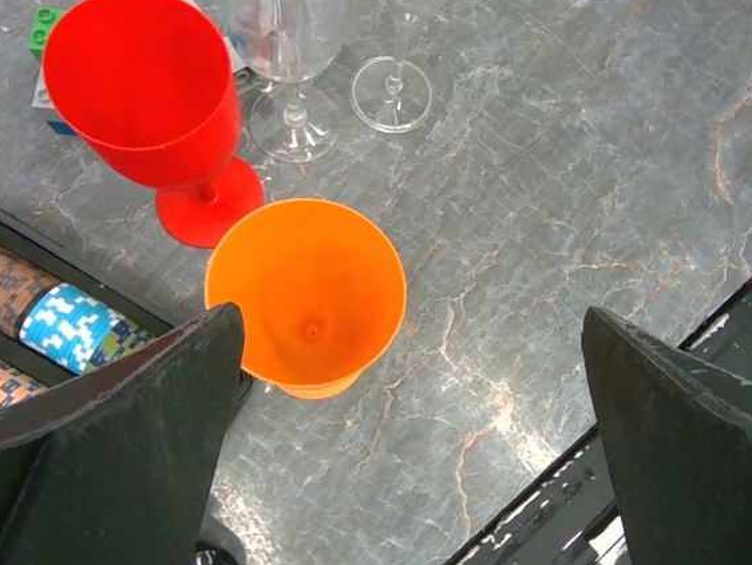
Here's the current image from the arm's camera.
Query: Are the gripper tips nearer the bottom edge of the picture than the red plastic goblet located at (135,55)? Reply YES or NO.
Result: YES.
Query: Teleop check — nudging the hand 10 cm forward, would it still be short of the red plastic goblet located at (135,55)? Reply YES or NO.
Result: YES
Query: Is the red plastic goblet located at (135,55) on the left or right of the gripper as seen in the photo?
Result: I'm going with left.
